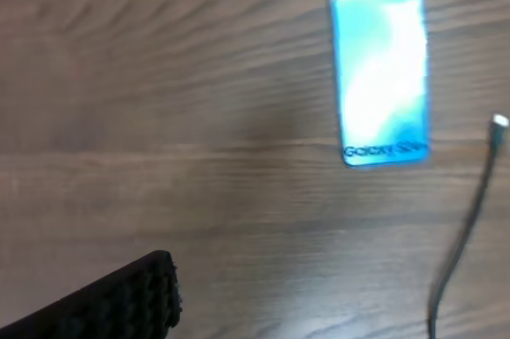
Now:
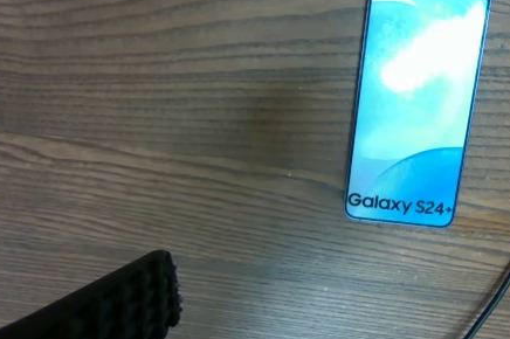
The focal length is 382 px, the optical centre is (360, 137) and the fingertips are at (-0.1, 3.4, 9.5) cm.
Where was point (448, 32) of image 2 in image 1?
[395, 11]
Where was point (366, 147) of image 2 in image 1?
[350, 109]
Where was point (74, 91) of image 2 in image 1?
[121, 110]
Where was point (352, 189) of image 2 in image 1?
[346, 144]
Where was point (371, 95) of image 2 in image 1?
[347, 69]
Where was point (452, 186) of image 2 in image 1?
[421, 126]
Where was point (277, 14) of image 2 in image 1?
[267, 22]
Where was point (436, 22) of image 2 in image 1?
[385, 6]
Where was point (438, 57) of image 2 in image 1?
[391, 31]
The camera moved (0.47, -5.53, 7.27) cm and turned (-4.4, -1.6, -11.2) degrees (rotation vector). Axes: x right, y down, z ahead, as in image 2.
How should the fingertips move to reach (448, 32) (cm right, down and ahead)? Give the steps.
In image 1: (395, 11)
Lens distortion: small
With the camera's turn undone = (395, 11) rotated by (4.4, 1.6, 11.2) degrees = (434, -12)
Disparity in y = -12 - 32 = -44 px
Pixels from centre = -12 - 137 = -149 px
Depth = (focal length × move down - pixels from centre × move ahead) / disparity = (382 × (-5.53) - (-149) × 7.27) / (-44) = (-2112.46 - (-1083.23)) / (-44) = -1029.23 / (-44) = 23.4 cm
Right of the camera = (x - centre x) × depth / focal length = (448 - 360) × 23.4 / 382 = 5.4 cm
Down from the camera = (y - centre y) × depth / focal length = (32 - 137) × 23.4 / 382 = -6.4 cm
From the fingertips = (right, down, depth) - fingertips = (5.4, -6.4, 23.4) - (-0.1, 3.4, 9.5) = (5.5, -9.8, 13.9) cm
Between the fingers? no
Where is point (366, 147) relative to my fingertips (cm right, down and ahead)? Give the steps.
In image 1: (350, 109)
Lens distortion: small
With the camera's turn undone = (350, 109) rotated by (4.4, 1.6, 11.2) degrees = (369, 79)
Disparity in y = 79 - 147 = -68 px
Pixels from centre = 79 - 137 = -58 px
Depth = (focal length × move down - pixels from centre × move ahead) / disparity = (382 × (-5.53) - (-58) × 7.27) / (-68) = (-2112.46 - (-421.66)) / (-68) = -1690.8 / (-68) = 24.9 cm
Right of the camera = (x - centre x) × depth / focal length = (366 - 360) × 24.9 / 382 = 0.4 cm
Down from the camera = (y - centre y) × depth / focal length = (147 - 137) × 24.9 / 382 = 0.7 cm
From the fingertips = (right, down, depth) - fingertips = (0.4, 0.7, 24.9) - (-0.1, 3.4, 9.5) = (0.5, -2.7, 15.4) cm
Between the fingers? no
